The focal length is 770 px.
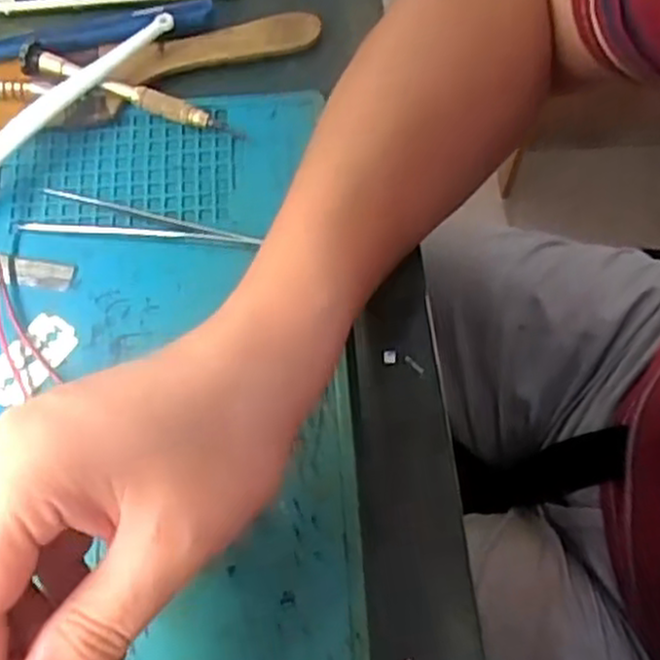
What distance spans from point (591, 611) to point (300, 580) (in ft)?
0.876

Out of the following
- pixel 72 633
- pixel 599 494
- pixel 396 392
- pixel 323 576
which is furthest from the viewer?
pixel 599 494

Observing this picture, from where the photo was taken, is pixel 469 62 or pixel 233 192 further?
pixel 233 192

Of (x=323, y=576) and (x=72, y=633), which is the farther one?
(x=323, y=576)

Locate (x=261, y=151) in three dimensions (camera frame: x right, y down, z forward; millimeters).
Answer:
(-33, -85, 367)

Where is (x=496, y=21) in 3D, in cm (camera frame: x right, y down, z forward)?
(6.6, -12.3, 31.3)

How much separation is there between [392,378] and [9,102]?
0.740 feet

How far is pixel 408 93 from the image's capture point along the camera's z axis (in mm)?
292

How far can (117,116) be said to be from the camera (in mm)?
371

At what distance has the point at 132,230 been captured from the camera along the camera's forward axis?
13.49 inches

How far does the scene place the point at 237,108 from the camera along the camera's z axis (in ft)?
1.229

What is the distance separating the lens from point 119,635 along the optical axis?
20.0 centimetres

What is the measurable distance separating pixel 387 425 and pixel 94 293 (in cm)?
14.1

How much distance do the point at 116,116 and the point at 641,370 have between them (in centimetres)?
36.7

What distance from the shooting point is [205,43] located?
0.386m

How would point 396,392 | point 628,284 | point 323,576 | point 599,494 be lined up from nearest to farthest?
point 323,576 < point 396,392 < point 599,494 < point 628,284

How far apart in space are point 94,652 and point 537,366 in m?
0.443

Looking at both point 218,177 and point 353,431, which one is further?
point 218,177

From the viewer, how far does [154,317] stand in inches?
13.05

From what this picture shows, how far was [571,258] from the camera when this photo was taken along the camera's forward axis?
60.7 cm

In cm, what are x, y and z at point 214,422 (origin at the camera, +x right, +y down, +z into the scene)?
(-3.2, 2.6, 21.0)

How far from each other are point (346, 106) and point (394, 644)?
0.669 ft

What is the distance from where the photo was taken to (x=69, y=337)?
32.7 cm
